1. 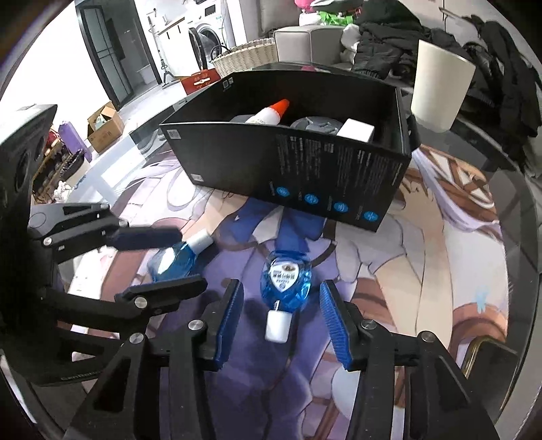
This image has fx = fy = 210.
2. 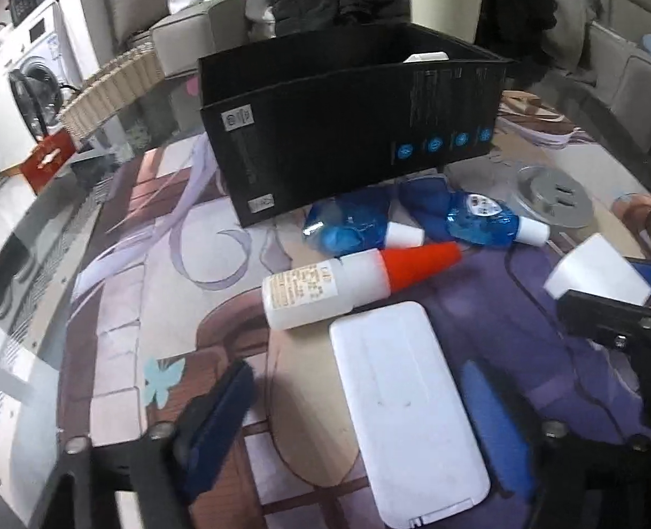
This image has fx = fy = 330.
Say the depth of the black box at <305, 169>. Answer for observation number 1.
4.7 inches

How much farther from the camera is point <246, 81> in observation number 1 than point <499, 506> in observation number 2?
4.0 inches

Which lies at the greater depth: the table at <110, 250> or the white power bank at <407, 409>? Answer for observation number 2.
the table

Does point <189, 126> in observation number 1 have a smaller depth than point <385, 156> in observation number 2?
yes

